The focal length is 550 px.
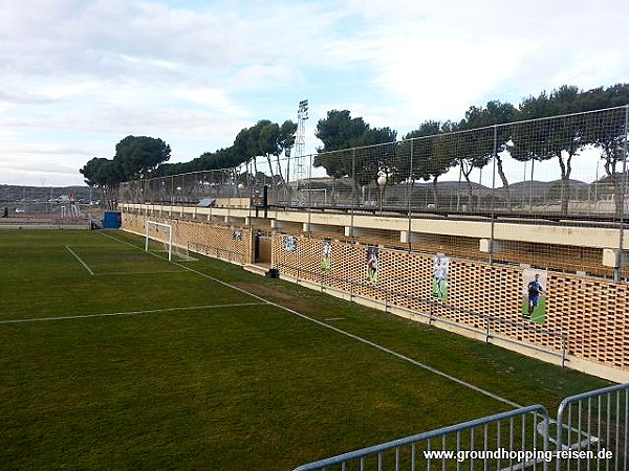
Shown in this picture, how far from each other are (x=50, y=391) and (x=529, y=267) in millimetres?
10507

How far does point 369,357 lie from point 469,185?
19.4 feet

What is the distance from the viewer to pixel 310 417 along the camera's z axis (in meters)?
8.47

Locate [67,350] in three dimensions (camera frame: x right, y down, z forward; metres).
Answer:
(-5.46, 2.54, 12.23)

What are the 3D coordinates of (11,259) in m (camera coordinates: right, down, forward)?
(-17.33, 1.35, 31.59)

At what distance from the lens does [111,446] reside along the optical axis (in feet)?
23.7

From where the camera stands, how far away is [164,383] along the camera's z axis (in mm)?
9977

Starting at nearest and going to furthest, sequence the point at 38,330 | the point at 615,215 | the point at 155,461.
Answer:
the point at 155,461 < the point at 615,215 < the point at 38,330

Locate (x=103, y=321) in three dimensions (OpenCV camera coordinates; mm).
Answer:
(-5845, 2393, 15305)

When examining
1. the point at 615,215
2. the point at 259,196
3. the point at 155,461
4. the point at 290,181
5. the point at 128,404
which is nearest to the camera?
the point at 155,461

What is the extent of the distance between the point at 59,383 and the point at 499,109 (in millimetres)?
26979

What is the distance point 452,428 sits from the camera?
4723 mm

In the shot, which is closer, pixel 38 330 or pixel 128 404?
pixel 128 404

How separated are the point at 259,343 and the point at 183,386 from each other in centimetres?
345

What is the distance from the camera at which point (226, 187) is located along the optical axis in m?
40.8

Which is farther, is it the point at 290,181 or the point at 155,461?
the point at 290,181

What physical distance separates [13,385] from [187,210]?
39.9 meters

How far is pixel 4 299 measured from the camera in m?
18.3

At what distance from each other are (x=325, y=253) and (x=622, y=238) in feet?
40.7

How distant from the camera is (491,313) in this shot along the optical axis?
14.0 m

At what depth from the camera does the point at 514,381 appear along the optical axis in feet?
35.0

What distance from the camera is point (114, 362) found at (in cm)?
1128

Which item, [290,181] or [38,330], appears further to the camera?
[290,181]
